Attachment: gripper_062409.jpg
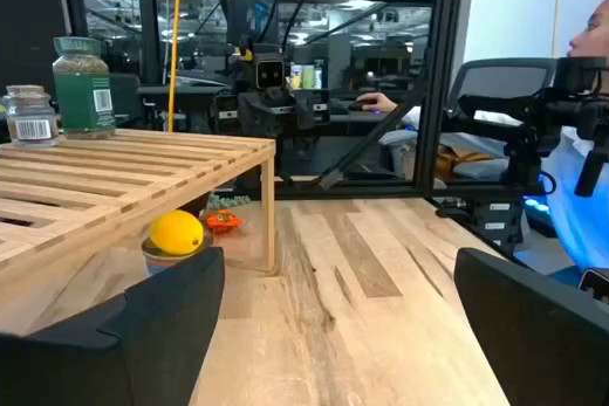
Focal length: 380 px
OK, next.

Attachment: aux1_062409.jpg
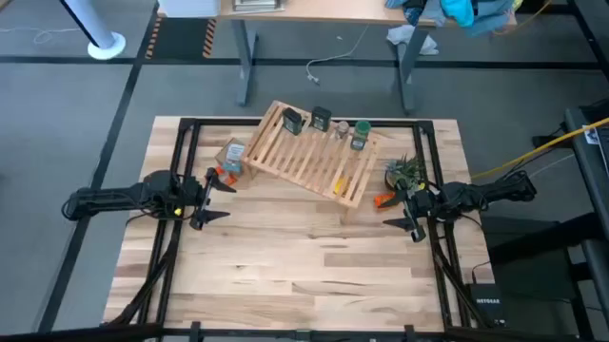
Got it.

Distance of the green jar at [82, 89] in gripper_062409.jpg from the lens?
From the look of it, the green jar at [82, 89] in gripper_062409.jpg is 0.408 metres from the camera.

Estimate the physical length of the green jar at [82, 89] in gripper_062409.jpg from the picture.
The span of the green jar at [82, 89] in gripper_062409.jpg along its longest direction is 0.112 metres.

